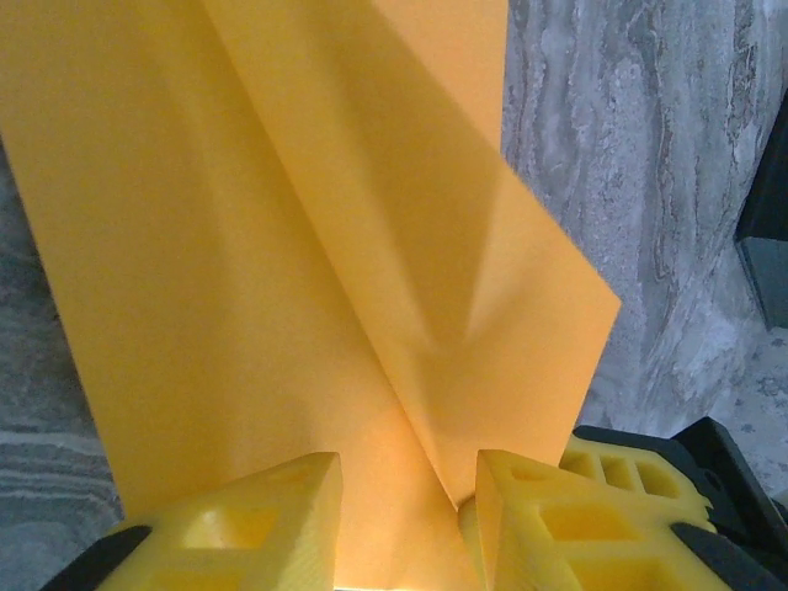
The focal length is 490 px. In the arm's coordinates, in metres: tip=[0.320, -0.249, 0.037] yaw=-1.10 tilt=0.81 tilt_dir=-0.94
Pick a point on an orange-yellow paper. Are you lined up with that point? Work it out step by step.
Orange-yellow paper: at (321, 271)
Where the gripper would land if lowered straight down: (349, 440)
Gap right in the picture ≈ -0.003 m
Gap up in the picture ≈ 0.038 m
Picture right, in the arm's axes = (cos(yaw), sin(yaw)) = (cos(-1.10), sin(-1.10)) = (0.454, -0.891)
Picture up, in the arm's axes = (-sin(yaw), cos(yaw)) = (0.891, 0.454)
Move = gap right · picture right + gap up · picture up = -0.003 · (0.454, -0.891) + 0.038 · (0.891, 0.454) = (0.032, 0.020) m
New position = tip + move = (0.320, -0.249) + (0.032, 0.020) = (0.352, -0.229) m
Distance to move = √(0.032² + 0.020²) = 0.038 m
Lined up (within 0.02 m)? 0.038 ≥ 0.02, so no
